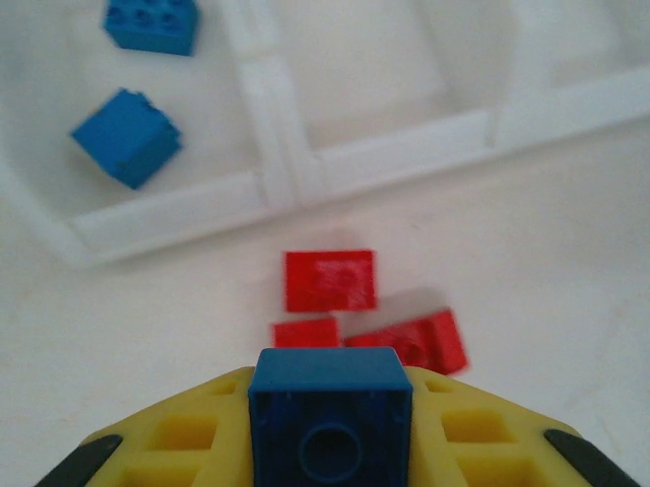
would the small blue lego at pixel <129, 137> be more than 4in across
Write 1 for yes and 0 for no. 0
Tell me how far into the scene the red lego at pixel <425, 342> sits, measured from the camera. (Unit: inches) Approximately 8.1in
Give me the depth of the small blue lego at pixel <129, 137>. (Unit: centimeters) Approximately 20.6cm
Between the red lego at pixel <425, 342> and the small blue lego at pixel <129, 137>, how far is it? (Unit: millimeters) Approximately 186mm
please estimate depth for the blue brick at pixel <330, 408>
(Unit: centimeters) Approximately 6.7cm
